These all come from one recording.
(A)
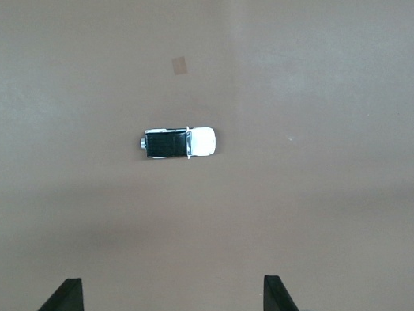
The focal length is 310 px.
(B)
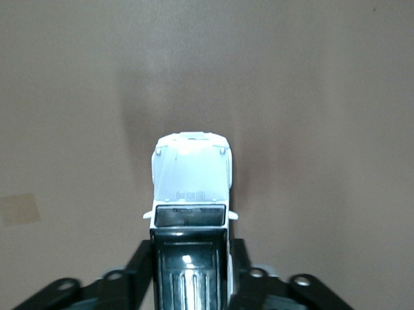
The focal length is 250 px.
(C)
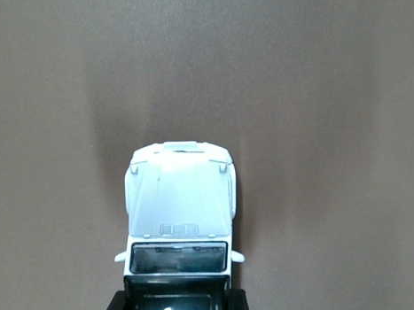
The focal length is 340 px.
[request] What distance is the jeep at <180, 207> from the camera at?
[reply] I'd estimate 5.9 inches.
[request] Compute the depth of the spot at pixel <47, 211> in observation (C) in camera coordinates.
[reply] 7.0 inches, roughly.
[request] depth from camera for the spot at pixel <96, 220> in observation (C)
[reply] Maybe 7.0 inches.
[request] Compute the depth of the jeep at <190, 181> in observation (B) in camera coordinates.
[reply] Somewhere near 5.9 inches.
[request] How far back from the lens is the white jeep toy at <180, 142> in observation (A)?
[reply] It's 21.4 inches away.
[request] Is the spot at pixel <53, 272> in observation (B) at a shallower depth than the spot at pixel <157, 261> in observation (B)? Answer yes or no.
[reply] No.
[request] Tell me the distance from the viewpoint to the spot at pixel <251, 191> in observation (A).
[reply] Close to 23.2 inches.
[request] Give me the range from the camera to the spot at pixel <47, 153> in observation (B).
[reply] It's 7.1 inches away.
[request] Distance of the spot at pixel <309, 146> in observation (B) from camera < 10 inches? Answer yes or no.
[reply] Yes.
